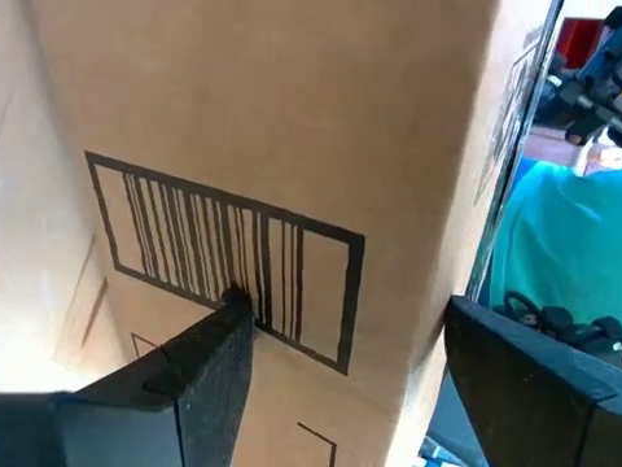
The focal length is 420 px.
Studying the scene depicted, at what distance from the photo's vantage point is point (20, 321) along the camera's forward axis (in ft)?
0.356

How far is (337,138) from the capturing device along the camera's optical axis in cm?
7.2

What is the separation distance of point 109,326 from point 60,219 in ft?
0.147

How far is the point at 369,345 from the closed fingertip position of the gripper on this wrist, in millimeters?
22

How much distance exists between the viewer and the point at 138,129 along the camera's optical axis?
0.093 meters

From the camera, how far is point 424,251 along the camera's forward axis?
0.241 feet

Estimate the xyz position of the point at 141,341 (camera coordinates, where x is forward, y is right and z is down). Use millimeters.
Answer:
(136, -56, 36)

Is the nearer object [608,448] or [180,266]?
[608,448]

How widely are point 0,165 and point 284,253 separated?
2.67 inches

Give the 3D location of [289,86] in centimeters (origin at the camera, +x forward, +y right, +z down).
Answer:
(7.2, -0.4, -2.5)

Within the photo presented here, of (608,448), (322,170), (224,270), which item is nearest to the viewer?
(608,448)

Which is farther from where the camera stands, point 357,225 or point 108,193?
point 108,193

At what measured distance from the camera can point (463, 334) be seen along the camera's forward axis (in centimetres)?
8.7

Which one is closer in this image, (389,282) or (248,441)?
(389,282)

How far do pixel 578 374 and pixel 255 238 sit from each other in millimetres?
62

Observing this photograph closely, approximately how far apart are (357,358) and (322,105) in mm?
54

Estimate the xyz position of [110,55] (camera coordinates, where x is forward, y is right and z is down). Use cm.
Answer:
(8.7, -4.2, -3.8)

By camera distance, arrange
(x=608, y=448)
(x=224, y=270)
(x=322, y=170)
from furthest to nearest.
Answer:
(x=224, y=270), (x=322, y=170), (x=608, y=448)

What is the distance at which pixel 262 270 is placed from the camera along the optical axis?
9.4 cm

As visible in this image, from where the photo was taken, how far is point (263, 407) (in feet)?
0.382

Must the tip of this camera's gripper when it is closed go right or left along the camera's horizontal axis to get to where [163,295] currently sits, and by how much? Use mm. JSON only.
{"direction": "left", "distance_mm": 49}

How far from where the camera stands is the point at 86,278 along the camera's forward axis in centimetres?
12.5

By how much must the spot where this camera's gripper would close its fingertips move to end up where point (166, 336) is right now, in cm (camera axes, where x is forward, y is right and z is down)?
(1.8, -5.1, 1.2)

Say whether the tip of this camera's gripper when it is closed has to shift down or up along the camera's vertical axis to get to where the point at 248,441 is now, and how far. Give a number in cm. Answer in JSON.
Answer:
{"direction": "down", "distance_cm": 4.5}

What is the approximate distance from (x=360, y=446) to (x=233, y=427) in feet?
0.119

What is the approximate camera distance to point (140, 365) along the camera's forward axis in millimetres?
65
